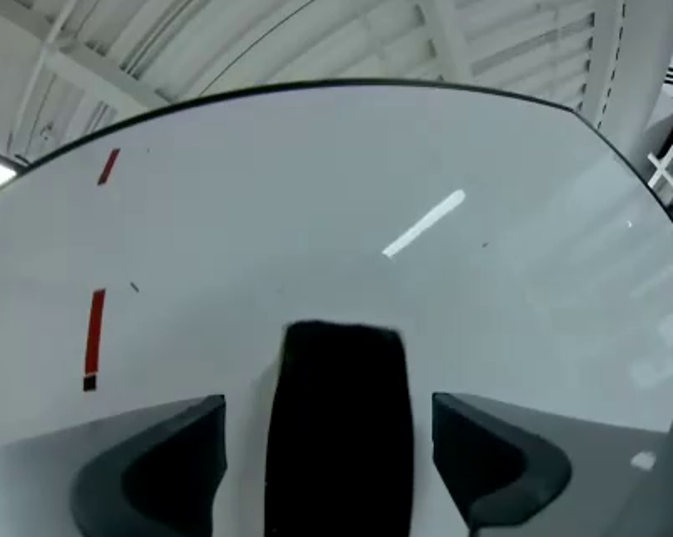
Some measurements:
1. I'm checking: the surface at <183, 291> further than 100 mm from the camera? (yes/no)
yes
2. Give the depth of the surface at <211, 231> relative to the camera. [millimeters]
168 mm
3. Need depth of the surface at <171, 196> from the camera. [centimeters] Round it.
19 cm
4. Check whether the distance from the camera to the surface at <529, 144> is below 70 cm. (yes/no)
yes
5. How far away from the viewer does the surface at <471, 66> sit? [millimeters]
1406 mm
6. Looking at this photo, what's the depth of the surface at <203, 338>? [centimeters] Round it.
13 cm
